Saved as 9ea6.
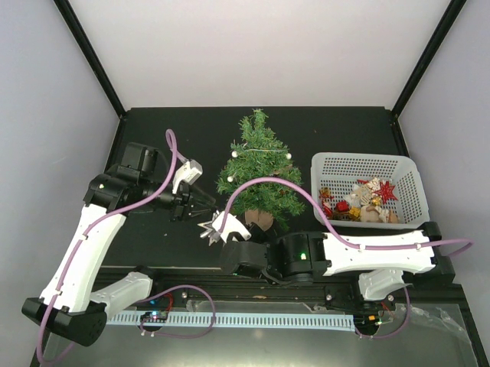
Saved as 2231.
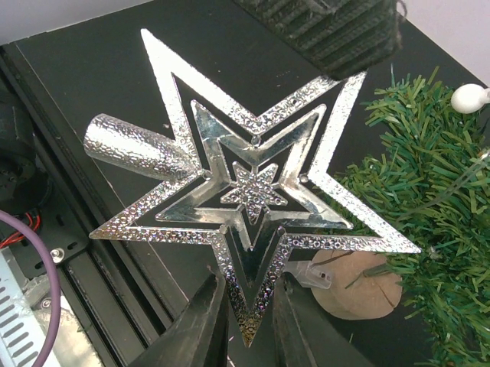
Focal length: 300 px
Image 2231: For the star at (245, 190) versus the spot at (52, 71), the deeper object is the spot at (52, 71).
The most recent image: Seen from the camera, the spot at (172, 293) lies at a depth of 34.3 centimetres.
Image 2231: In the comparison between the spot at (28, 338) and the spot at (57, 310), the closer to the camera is the spot at (57, 310).
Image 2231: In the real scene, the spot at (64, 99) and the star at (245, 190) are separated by 44.5 centimetres, point to point.
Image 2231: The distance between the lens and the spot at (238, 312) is 8.8 centimetres.
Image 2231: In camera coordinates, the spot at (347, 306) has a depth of 31.6 centimetres.
